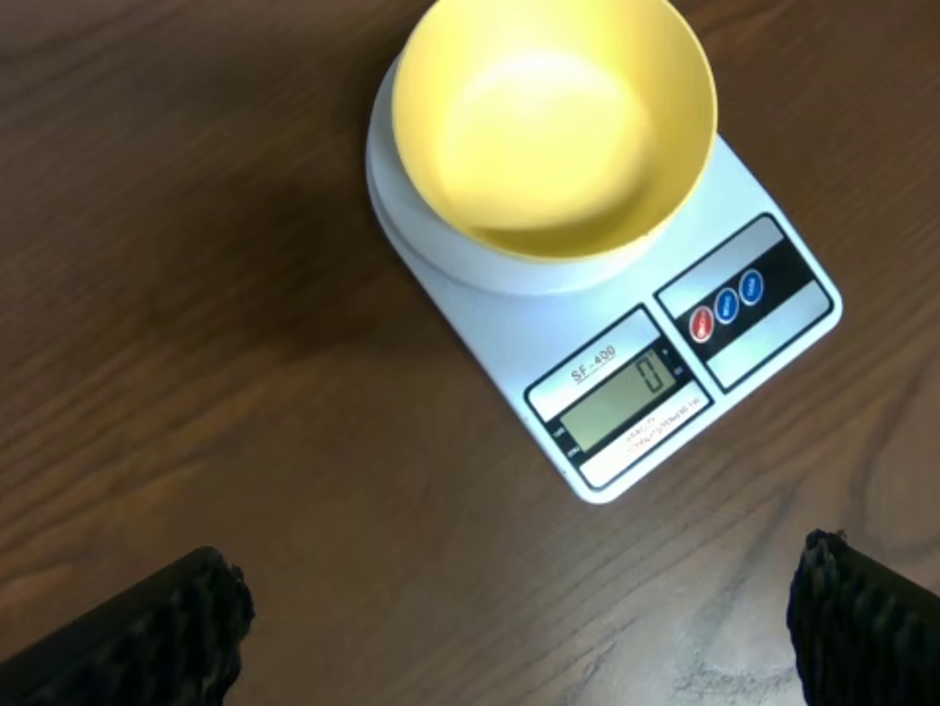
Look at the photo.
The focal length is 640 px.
Q: What distance lies between the pale yellow bowl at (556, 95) and the tips of the gripper? (in meters)
A: 0.24 m.
Q: Which way is the white scale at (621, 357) from the gripper, left or right?
A: Right.
Q: How far past the fingertips, in the pointing direction, is the white scale? (in meters)
A: 0.18 m.
